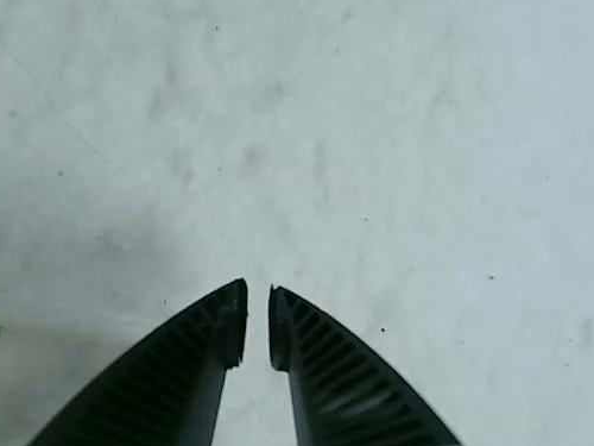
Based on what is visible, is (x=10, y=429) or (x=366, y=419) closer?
(x=366, y=419)

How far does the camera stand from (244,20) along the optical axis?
228 mm

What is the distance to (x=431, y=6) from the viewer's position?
27.9 cm

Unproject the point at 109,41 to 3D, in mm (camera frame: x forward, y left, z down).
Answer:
(206, 71, -69)

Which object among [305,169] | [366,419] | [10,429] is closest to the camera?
[366,419]

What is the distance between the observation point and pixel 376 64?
0.836 ft

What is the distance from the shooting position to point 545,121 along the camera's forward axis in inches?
11.79

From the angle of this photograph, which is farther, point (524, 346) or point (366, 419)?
point (524, 346)

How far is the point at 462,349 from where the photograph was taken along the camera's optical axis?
9.82 inches

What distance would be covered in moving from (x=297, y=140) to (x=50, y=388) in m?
0.135

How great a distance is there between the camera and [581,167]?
304mm

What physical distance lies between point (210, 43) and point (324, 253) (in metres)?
0.099

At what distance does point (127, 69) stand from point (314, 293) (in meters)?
0.115

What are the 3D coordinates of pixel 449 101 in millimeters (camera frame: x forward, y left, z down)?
(273, -76, -61)

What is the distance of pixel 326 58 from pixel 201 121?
0.218 ft

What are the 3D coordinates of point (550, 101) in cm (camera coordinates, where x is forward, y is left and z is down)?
(30.5, -14.1, -6.7)

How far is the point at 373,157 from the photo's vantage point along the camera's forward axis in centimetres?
24.8

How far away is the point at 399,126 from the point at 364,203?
0.044 meters

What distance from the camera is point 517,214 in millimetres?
280

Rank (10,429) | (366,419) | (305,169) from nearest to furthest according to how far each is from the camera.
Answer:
(366,419), (10,429), (305,169)

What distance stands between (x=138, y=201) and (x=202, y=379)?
0.109 metres

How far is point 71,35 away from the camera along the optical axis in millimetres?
201
